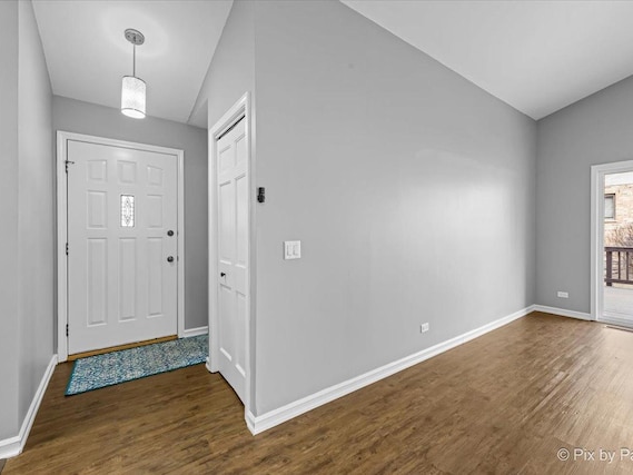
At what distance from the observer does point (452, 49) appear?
9.77ft

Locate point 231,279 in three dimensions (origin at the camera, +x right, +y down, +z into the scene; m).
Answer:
(-0.69, 0.35, 2.56)

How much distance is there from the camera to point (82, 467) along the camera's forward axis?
172 centimetres

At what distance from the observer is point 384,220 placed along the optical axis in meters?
2.67

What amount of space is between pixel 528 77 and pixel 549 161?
170cm

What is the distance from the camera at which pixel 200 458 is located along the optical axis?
1.75 metres

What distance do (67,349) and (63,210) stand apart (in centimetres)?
138

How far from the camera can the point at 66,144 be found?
3.14m

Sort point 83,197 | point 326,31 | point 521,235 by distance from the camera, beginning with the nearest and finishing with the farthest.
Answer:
point 326,31, point 83,197, point 521,235

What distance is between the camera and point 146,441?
193 centimetres

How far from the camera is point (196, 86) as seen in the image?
10.5ft

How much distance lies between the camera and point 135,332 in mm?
3476

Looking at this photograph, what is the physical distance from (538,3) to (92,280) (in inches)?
195

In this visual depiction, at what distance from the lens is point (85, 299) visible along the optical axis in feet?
10.6

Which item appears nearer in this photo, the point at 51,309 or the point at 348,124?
the point at 348,124

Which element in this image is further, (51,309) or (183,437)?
(51,309)

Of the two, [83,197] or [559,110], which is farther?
[559,110]

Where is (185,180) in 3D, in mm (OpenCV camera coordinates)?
(-1581, -690, 3772)

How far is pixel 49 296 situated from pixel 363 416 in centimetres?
295

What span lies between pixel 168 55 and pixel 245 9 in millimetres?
1067

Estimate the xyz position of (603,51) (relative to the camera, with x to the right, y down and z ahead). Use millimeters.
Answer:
(3250, -2099, 3273)

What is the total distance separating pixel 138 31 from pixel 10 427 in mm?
2859

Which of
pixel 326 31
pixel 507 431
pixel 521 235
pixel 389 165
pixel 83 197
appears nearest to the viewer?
pixel 507 431
